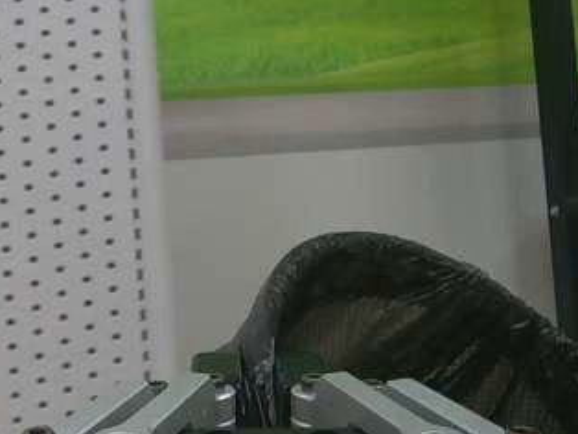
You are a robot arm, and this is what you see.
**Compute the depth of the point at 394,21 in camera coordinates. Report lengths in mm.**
It's roughly 1124 mm from the lens.

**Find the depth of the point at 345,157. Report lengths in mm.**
It's roughly 1096 mm from the lens.

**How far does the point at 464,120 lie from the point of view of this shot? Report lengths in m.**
About 1.152 m from the camera.

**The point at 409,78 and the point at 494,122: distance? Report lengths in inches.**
6.1 in

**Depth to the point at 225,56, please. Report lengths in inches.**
Approximately 41.3 in.

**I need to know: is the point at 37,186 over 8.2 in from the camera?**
yes

